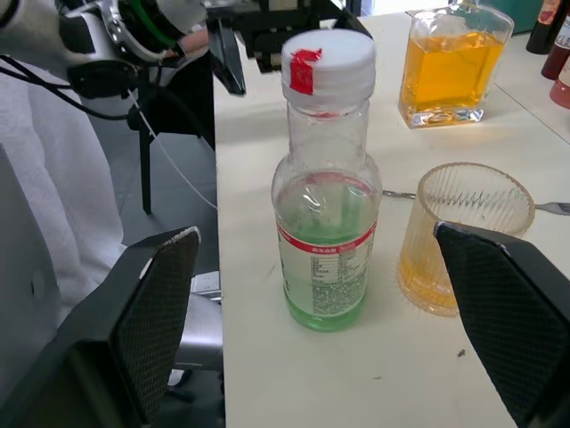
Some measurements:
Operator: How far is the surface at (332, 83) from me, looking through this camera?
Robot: Its depth is about 12.8 centimeters.
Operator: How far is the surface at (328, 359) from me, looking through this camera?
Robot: Its depth is about 24.1 centimeters.
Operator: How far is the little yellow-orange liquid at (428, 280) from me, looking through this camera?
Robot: Its depth is about 24.2 centimeters.
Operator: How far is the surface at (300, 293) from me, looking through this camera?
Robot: Its depth is about 22.9 centimeters.
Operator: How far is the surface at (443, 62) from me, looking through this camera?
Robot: Its depth is about 37.2 centimeters.
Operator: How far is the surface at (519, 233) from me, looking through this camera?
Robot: Its depth is about 19.6 centimeters.
